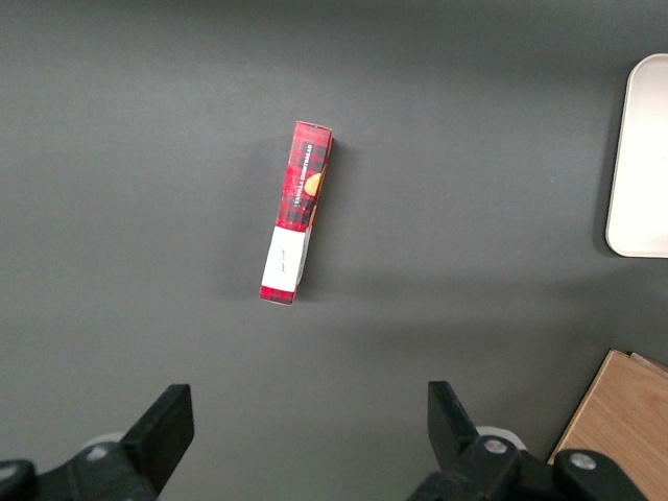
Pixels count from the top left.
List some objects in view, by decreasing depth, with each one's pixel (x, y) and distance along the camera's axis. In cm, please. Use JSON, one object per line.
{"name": "white tray", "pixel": [638, 215], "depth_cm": 55.9}
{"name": "red and white box", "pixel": [306, 167], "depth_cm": 44.9}

